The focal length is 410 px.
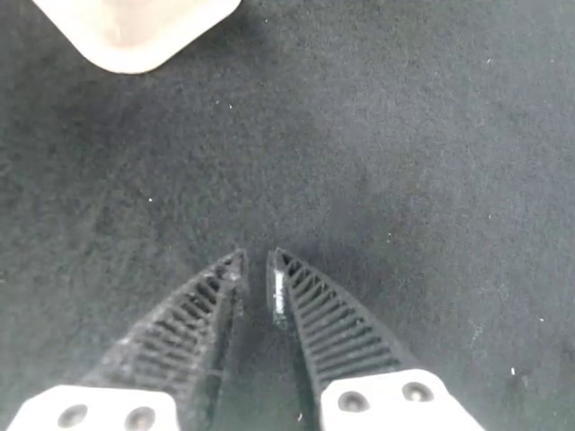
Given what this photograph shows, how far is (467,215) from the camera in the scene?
0.631ft

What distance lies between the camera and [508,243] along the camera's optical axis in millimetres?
198

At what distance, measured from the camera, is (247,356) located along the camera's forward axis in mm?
146

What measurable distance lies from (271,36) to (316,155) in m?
0.05

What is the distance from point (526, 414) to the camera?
0.614ft

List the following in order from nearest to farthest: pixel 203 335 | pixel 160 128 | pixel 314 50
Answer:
pixel 203 335 → pixel 160 128 → pixel 314 50

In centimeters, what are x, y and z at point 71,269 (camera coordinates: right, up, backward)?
(-6.8, -2.0, -13.2)

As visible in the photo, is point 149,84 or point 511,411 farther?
point 511,411

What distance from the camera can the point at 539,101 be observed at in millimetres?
221

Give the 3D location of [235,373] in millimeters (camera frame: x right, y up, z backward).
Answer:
(-16, -58, -144)

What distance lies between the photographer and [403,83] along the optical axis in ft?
0.62

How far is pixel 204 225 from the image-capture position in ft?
0.49

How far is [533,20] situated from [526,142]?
7.5 centimetres

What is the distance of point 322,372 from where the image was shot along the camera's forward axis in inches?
3.42

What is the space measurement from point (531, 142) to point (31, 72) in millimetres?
228

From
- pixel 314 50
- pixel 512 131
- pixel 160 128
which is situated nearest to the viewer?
pixel 160 128

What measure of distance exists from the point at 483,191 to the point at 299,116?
0.10 meters

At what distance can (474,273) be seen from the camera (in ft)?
0.62

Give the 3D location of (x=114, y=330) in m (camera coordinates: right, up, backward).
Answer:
(-0.055, -0.040, -0.134)

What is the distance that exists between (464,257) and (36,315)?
17.1cm

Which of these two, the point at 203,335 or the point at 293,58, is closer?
the point at 203,335

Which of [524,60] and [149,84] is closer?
[149,84]
